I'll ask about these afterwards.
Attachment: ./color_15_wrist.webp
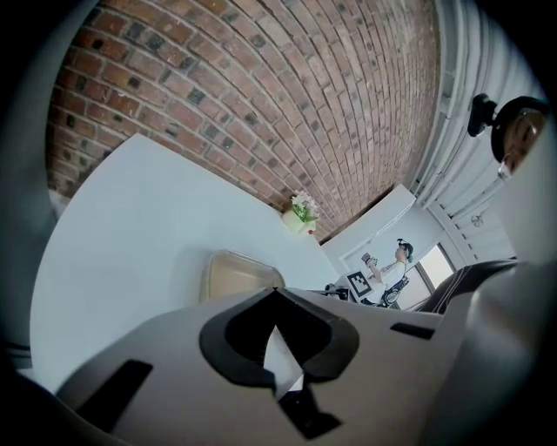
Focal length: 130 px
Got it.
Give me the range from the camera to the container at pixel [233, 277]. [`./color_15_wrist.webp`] roughly 0.232 meters
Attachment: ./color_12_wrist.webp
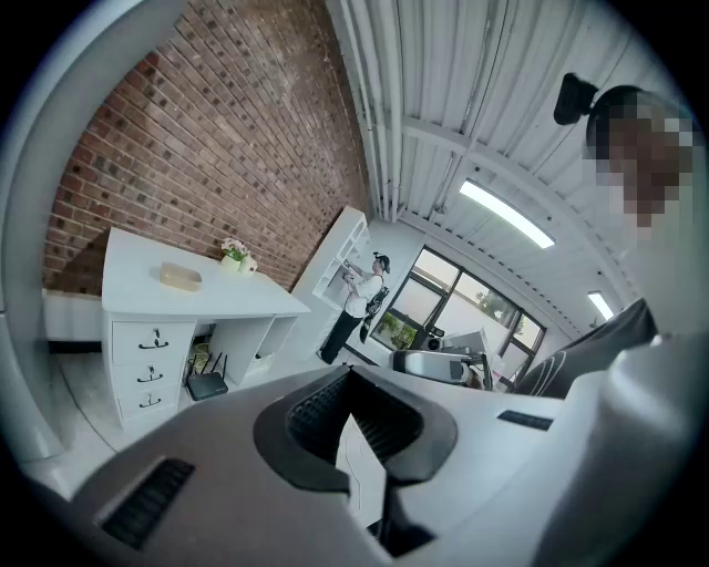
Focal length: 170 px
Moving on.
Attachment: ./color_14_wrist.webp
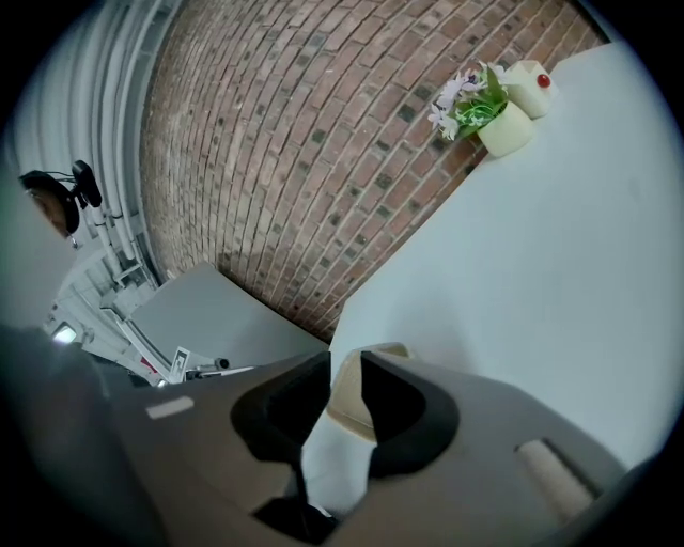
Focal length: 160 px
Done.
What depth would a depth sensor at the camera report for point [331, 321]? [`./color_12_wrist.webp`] roughly 1.958 meters
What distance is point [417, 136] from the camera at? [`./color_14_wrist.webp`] roughly 0.320 meters
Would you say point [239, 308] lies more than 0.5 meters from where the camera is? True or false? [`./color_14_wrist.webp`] true
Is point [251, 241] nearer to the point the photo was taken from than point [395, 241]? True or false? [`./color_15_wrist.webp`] true
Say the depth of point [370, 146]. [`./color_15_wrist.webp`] roughly 0.642 meters
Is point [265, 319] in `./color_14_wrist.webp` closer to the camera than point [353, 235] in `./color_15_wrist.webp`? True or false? true
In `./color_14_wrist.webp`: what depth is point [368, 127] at roughly 0.339 meters
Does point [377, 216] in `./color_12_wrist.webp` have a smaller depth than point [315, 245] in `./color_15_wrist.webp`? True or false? false
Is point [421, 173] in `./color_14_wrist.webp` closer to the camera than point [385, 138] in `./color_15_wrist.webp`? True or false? true
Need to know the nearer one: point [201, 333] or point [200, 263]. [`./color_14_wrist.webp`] point [201, 333]
